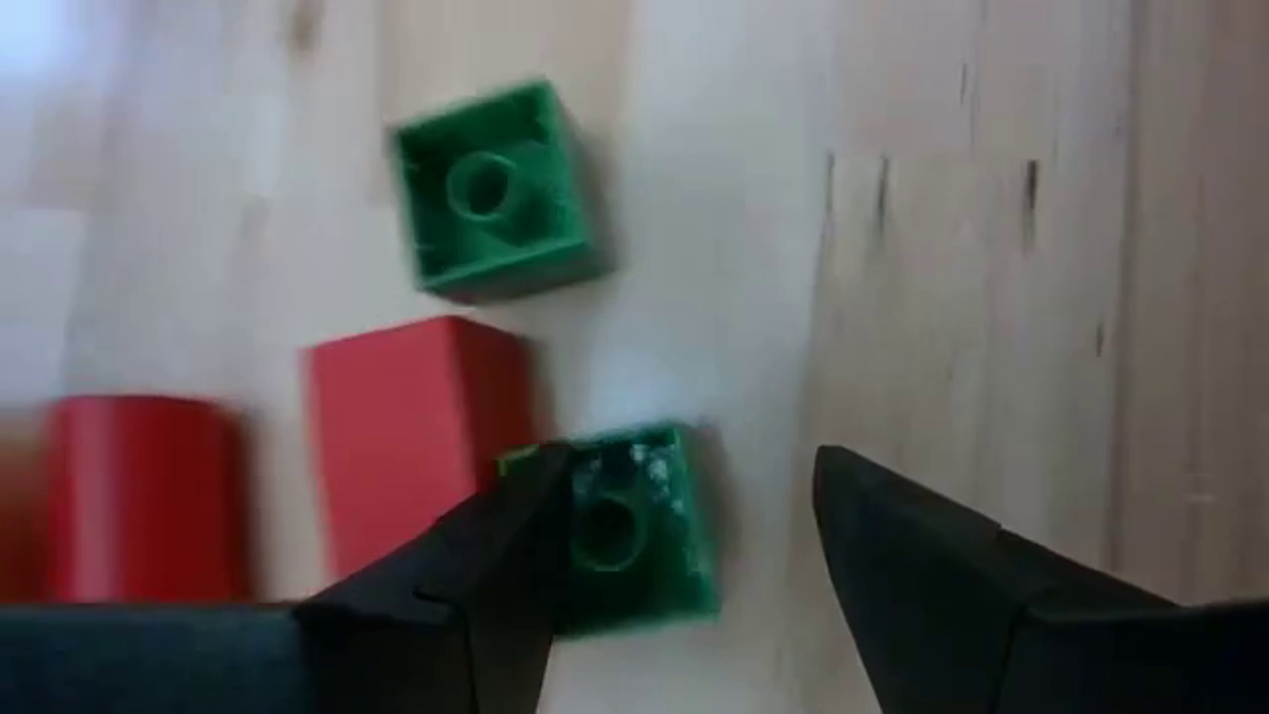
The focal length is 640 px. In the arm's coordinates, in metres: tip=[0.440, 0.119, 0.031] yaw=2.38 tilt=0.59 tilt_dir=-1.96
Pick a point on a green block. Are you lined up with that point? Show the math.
Green block: pixel (633, 526)
Spot straight below the gripper: (699, 475)
Gap right in the picture ≈ -0.010 m
Gap up in the picture ≈ -0.008 m
Picture right, in the arm's axes = (cos(yaw), sin(yaw)) = (cos(2.38), sin(2.38)) = (-0.724, 0.690)
Picture up, in the arm's axes = (-sin(yaw), cos(yaw)) = (-0.690, -0.724)
Move = gap right · picture right + gap up · picture up = -0.010 · (-0.724, 0.690) + (-0.008) · (-0.690, -0.724) = (0.013, -0.001) m
New position = tip + move = (0.440, 0.119) + (0.013, -0.001) = (0.453, 0.118) m
Length of the move = √(0.013² + (-0.001)²) = 0.013 m
Lined up (within 0.02 m)? 0.013 < 0.02, so yes
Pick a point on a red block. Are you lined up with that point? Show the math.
Red block: pixel (413, 429)
Spot straight below the gripper: (699, 475)
Gap right in the picture ≈ -0.044 m
Gap up in the picture ≈ 0.007 m
Picture right, in the arm's axes = (cos(yaw), sin(yaw)) = (cos(2.38), sin(2.38)) = (-0.724, 0.690)
Picture up, in the arm's axes = (-sin(yaw), cos(yaw)) = (-0.690, -0.724)
Move = gap right · picture right + gap up · picture up = -0.044 · (-0.724, 0.690) + 0.007 · (-0.690, -0.724) = (0.027, -0.035) m
New position = tip + move = (0.440, 0.119) + (0.027, -0.035) = (0.467, 0.084) m
Length of the move = √(0.027² + (-0.035)²) = 0.044 m
Lined up (within 0.02 m)? 0.044 ≥ 0.02, so no
